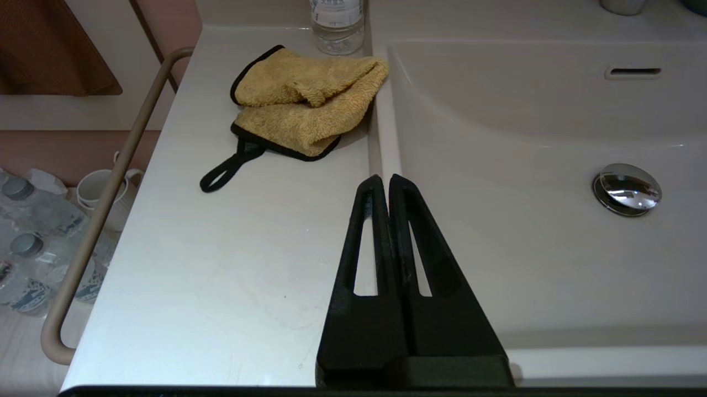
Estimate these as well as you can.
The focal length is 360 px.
**To get to the mustard-yellow towel seen at [300, 104], must the sink basin seen at [525, 247] move right or left in the picture?**
Left.

**Would a person carrying the chrome drain plug over to the mustard-yellow towel seen at [300, 104] have to move it toward the right or the left side of the photo?**
Left.

**Compared to the sink basin seen at [525, 247], is the mustard-yellow towel seen at [300, 104] down or up on screen?**
Up.

**In the wrist camera image, which vertical direction is the mustard-yellow towel seen at [300, 104] from the chrome drain plug? Reply with down or up.**
Up.

**Is a finger opening of 20 cm too small for the chrome drain plug? True or false?**
False.

